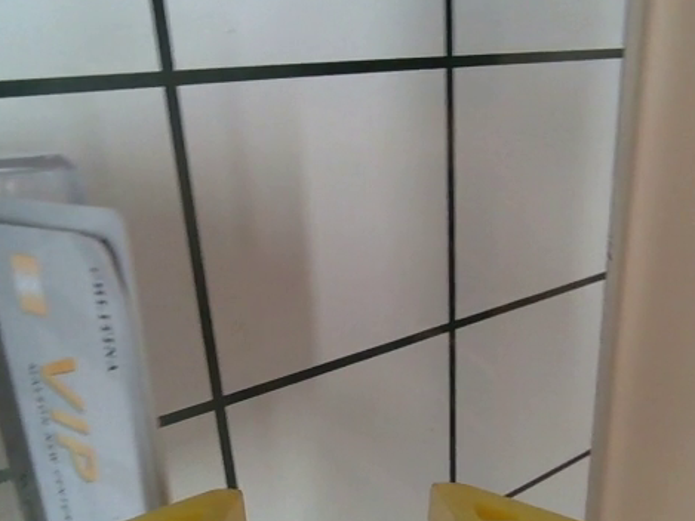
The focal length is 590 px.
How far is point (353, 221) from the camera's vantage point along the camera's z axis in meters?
0.202

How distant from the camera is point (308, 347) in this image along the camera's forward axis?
0.202m

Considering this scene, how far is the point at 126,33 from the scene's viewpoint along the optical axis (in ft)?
0.501

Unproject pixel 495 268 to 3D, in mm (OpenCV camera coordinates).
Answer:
(61, 4, 245)

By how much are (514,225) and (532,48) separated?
0.225ft

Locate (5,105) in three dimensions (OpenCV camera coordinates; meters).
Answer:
(-0.083, -0.038, 0.141)

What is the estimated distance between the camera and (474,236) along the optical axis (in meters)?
0.235

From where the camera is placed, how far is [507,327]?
25.6 cm

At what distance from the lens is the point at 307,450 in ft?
0.690

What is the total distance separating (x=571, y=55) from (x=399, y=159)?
3.69 inches

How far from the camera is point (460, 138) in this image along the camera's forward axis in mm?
221

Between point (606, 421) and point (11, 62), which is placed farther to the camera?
point (606, 421)

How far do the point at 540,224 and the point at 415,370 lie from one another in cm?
8.4

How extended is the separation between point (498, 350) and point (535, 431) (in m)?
0.058

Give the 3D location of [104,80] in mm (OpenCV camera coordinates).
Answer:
(-63, -46, 152)

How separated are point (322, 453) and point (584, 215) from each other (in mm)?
158

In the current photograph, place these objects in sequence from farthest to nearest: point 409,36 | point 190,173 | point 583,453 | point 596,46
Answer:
1. point 583,453
2. point 596,46
3. point 409,36
4. point 190,173

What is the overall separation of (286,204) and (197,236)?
0.031 meters

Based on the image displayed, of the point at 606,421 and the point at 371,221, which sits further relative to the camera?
the point at 606,421

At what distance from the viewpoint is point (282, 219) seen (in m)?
0.187

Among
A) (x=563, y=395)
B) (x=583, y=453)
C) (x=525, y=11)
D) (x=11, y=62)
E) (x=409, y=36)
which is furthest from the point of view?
(x=583, y=453)

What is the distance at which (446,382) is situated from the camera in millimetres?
242

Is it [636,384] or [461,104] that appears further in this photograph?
[636,384]
